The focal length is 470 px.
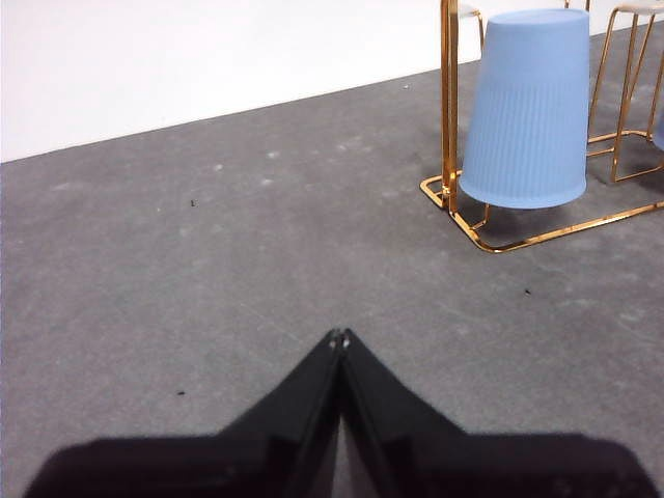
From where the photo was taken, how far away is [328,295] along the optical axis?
1.071 ft

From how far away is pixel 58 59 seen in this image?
61.3 cm

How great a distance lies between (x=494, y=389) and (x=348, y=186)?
0.261 meters

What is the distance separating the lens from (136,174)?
54.9cm

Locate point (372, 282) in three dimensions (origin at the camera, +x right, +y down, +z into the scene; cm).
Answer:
(2.3, 2.3, 33.0)

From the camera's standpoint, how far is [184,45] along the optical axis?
0.642m

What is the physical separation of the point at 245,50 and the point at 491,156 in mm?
486

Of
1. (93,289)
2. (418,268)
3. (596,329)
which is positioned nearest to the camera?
(596,329)

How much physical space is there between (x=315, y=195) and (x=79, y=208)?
25.4cm

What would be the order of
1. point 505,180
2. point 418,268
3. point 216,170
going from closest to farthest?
point 505,180 → point 418,268 → point 216,170

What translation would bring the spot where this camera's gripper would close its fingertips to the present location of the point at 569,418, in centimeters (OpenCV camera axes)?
(10.9, 5.3, 9.2)

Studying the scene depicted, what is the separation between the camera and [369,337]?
28.8 centimetres

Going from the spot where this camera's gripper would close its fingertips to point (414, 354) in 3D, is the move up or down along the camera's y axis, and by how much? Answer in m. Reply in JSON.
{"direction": "down", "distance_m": 0.033}

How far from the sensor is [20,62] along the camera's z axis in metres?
0.604

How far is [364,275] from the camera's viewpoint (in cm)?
33.9

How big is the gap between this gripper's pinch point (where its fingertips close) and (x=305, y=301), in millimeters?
194

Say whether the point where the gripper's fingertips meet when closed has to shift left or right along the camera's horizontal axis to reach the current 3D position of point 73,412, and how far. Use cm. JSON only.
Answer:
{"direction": "left", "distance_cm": 15.3}

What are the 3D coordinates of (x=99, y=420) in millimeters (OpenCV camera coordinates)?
(-135, 96, 265)

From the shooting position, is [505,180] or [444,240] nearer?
[505,180]

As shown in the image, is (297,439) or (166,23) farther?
(166,23)

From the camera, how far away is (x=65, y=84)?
2.067ft

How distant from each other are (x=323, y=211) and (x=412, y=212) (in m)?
0.080

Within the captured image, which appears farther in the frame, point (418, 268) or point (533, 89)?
point (418, 268)

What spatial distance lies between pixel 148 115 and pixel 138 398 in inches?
20.23

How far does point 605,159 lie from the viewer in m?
0.430

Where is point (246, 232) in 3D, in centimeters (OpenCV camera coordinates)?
(-8.2, -1.5, 41.1)

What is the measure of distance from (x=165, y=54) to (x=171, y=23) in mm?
41
